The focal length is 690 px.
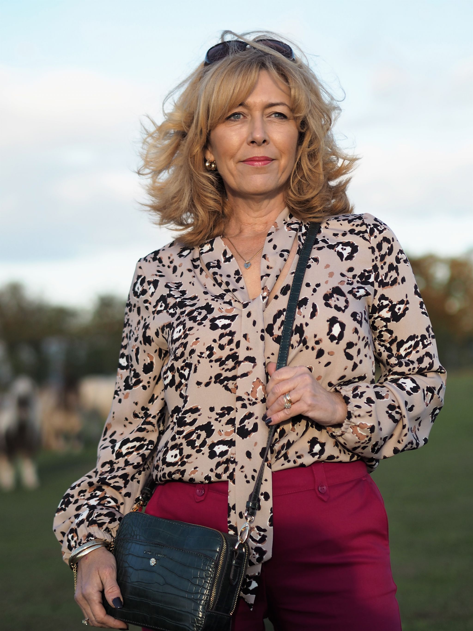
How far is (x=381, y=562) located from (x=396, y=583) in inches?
164

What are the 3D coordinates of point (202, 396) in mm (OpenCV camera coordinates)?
(-110, 263, 2227)

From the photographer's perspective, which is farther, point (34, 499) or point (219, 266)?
point (34, 499)

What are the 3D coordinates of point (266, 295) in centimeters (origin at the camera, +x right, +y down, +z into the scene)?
(10, -7, 228)

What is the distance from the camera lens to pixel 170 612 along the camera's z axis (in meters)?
1.87

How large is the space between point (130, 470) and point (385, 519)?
0.88 m

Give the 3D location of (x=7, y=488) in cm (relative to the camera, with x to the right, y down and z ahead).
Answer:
(-394, 297, 1182)

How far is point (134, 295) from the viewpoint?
2.60 m

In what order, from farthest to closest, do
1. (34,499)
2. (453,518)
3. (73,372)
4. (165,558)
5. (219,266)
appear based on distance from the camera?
(73,372) > (34,499) > (453,518) > (219,266) > (165,558)

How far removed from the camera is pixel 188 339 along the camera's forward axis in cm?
229

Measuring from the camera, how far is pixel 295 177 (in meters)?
2.64

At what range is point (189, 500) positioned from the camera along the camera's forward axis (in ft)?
7.13

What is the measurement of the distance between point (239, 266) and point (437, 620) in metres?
3.70

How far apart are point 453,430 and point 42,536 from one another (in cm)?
1032

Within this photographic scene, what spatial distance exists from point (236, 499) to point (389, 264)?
0.92 metres

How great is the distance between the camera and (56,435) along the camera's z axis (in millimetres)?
17000

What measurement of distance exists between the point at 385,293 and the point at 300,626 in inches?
42.0

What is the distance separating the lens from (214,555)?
1845 millimetres

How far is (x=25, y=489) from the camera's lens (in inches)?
463

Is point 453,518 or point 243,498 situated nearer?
point 243,498

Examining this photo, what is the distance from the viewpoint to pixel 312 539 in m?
2.04

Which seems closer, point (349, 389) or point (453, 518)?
point (349, 389)

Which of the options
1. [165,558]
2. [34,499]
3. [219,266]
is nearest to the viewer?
[165,558]
